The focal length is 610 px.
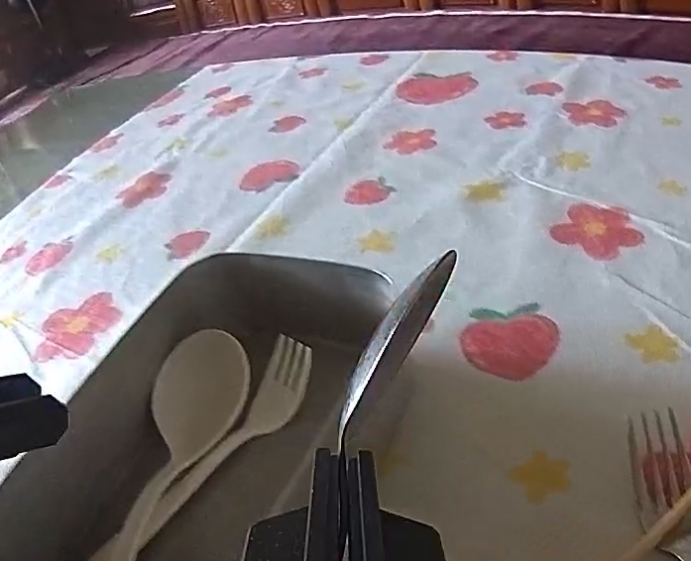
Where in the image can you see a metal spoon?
(401,336)

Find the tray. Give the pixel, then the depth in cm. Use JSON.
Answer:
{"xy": [29, 523], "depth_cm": 22.0}

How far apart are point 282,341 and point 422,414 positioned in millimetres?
75

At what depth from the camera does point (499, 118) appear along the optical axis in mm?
483

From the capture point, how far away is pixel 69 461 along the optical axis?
24.3 centimetres

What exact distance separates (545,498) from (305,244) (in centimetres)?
23.1

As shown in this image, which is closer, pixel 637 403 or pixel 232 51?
pixel 637 403

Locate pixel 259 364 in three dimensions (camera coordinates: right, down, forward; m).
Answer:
(-0.044, 0.042, 0.307)

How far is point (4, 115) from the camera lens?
1401 mm

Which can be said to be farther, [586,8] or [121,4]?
[121,4]

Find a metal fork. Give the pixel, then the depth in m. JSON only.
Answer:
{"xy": [658, 455], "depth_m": 0.220}

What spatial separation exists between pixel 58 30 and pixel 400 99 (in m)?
1.591

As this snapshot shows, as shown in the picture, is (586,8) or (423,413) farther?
(586,8)

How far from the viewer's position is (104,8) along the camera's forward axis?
5.687ft

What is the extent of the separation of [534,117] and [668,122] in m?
0.112

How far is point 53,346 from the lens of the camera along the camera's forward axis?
1.224ft

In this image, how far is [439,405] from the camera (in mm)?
269

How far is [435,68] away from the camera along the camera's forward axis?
0.604 metres

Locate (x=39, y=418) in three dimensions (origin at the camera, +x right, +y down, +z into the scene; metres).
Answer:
(-0.103, 0.045, 0.184)

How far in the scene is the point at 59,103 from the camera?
0.910m
